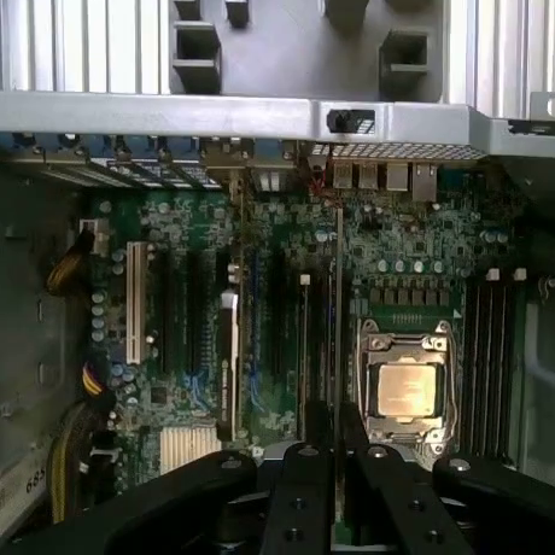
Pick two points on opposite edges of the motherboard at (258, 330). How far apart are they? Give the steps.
Actual size ≈ 27.7 cm
Edges: (89, 341), (465, 318)
Size in pixels = √((465 - 89)² + (341 - 318)²) = 377 px
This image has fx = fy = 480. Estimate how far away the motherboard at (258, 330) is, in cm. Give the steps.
Depth = focal length × actual size / size in pixels = 480 × 27.7 / 377 = 35.3 cm
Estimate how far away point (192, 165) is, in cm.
24.5
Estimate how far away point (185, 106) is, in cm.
19.2
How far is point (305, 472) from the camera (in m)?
0.099
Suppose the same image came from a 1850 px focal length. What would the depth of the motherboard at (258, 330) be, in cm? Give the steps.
Depth = focal length × actual size / size in pixels = 1850 × 27.7 / 377 = 135.9 cm
